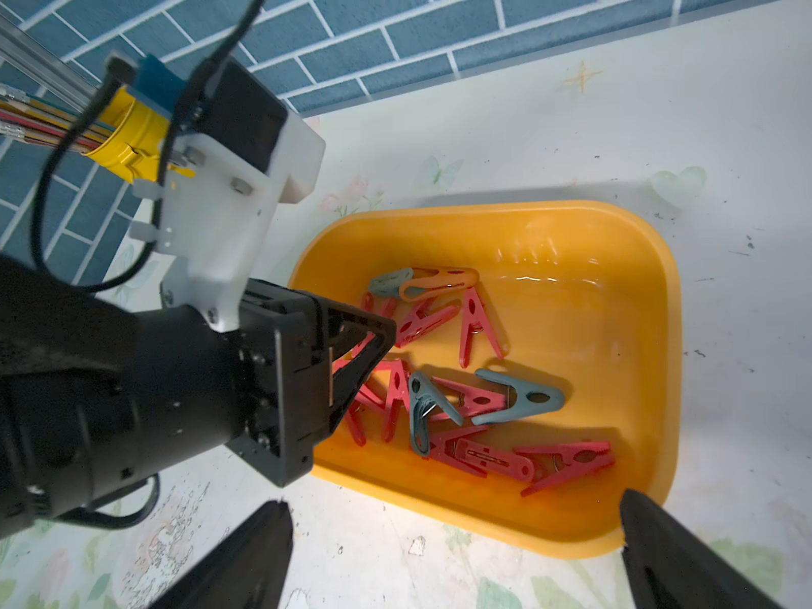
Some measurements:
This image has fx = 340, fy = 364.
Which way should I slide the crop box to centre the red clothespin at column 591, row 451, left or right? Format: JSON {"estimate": "right"}
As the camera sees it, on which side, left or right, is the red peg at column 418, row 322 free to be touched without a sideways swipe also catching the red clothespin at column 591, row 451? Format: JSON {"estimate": "left"}
